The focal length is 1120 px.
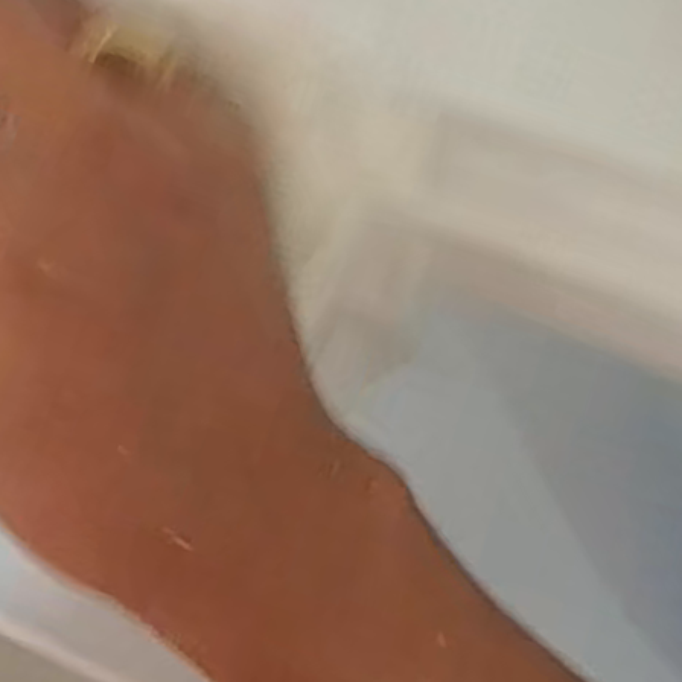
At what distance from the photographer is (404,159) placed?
257mm

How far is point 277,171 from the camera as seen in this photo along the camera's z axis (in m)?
0.251

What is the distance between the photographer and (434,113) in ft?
0.840

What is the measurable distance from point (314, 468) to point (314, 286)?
0.054 metres

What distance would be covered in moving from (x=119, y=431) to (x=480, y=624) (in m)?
0.097

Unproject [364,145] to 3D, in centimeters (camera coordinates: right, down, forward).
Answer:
(0.6, -4.5, 25.4)

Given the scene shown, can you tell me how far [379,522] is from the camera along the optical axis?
0.236 meters

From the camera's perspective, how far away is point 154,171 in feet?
0.650

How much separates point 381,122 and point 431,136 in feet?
0.040

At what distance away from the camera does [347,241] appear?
0.856 ft

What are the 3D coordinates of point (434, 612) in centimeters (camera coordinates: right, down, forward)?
(2.0, 5.6, 24.0)

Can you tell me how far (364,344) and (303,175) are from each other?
0.047 m

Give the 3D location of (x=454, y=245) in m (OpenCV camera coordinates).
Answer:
(0.027, -0.023, 0.264)

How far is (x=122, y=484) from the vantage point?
0.678 ft

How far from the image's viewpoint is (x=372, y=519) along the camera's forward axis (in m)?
0.234

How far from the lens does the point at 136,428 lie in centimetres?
20.2
